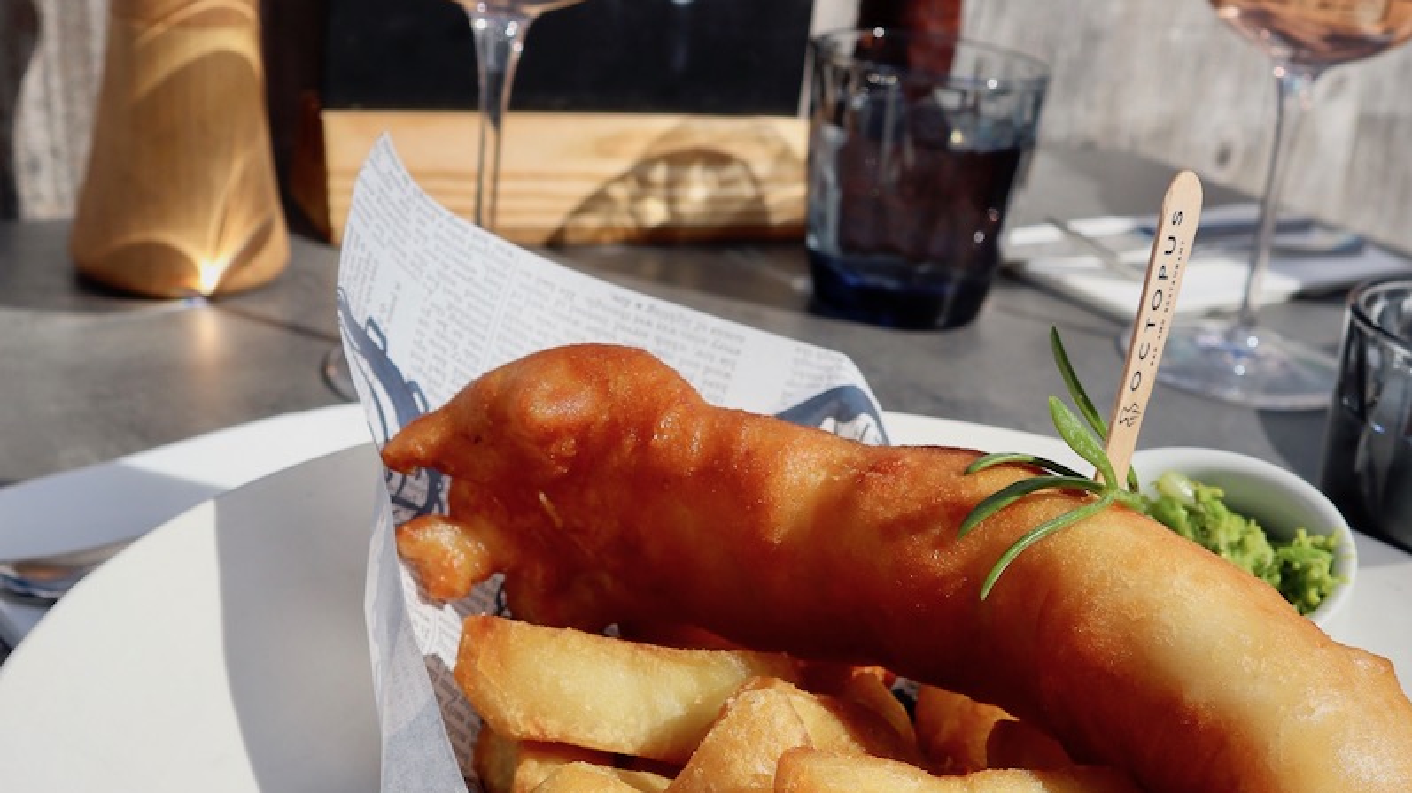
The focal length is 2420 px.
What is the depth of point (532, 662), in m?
0.440
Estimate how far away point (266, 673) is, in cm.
46.2
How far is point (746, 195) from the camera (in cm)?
85.3
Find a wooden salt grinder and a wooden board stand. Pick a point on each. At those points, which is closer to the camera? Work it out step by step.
Wooden salt grinder: at (185, 55), depth ~ 69.0 cm
Wooden board stand: at (580, 174), depth ~ 82.2 cm
Depths: 69.0 < 82.2
Closer to the camera: wooden salt grinder
